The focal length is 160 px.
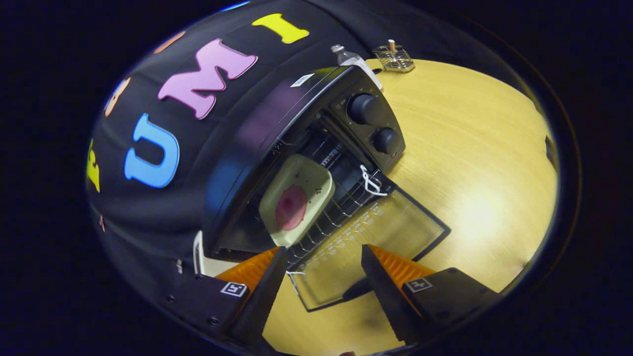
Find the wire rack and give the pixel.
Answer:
(341, 207)

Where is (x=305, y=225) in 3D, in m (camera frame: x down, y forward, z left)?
(0.065, 0.214, 0.022)

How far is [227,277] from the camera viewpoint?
0.257 ft

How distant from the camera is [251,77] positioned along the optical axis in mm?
455

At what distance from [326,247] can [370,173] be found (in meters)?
0.175

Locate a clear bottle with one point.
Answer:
(346, 55)

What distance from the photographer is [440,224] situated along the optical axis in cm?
17.7

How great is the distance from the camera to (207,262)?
32.4 centimetres

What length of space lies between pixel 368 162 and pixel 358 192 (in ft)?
0.178

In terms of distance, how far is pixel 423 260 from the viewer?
172 mm

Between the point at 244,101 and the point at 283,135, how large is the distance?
567mm

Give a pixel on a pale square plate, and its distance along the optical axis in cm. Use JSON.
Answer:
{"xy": [296, 200], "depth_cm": 24.2}

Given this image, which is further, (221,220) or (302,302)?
(302,302)

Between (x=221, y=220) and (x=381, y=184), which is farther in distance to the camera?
(x=381, y=184)

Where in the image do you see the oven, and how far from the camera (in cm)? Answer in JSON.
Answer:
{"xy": [277, 148], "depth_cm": 13.3}

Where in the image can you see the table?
[470, 163]

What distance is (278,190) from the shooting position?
26.8 cm

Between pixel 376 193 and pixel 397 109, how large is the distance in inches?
9.61

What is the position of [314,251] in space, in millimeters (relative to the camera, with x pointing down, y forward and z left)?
(150, 292, 12)

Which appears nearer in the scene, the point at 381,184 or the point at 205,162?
the point at 381,184

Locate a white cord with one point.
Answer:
(370, 182)

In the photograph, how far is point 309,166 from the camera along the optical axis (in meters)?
0.247

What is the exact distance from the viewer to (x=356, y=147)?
0.579 ft
